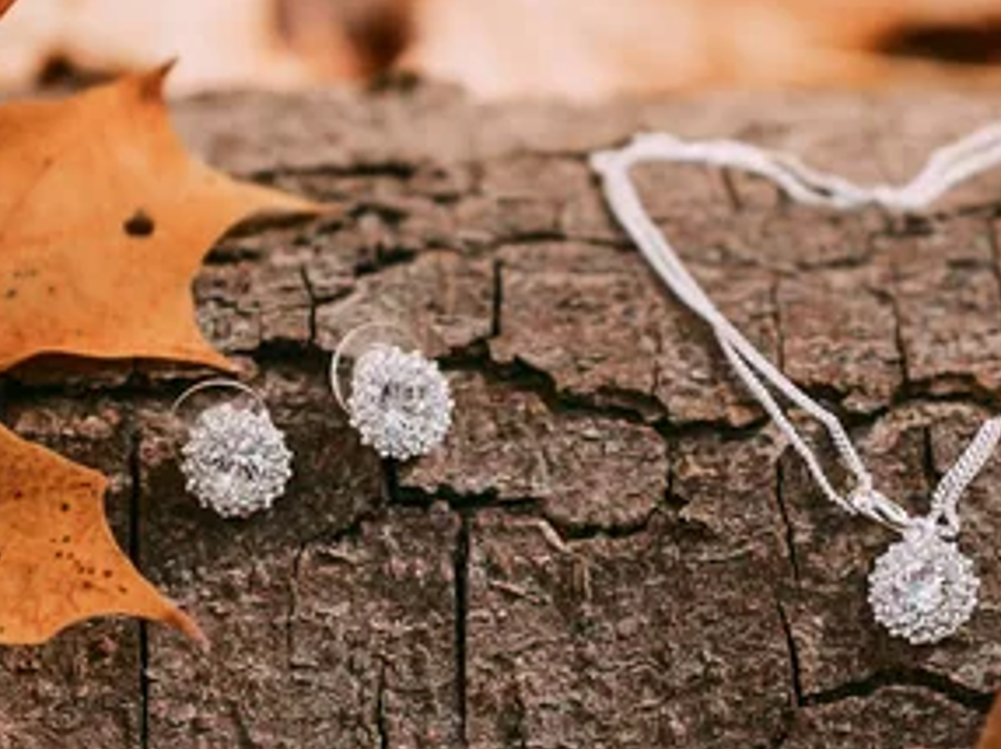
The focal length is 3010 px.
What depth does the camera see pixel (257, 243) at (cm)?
Approximately 30.7 cm
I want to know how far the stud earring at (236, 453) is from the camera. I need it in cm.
Approximately 28.8 cm
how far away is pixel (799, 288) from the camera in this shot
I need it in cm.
Approximately 30.7 cm
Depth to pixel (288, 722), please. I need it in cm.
Approximately 28.3 cm
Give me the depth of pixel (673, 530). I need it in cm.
Approximately 29.0 cm
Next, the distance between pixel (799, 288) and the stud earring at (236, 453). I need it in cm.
Approximately 6.1 cm
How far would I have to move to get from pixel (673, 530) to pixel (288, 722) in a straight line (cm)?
Approximately 4.1 cm
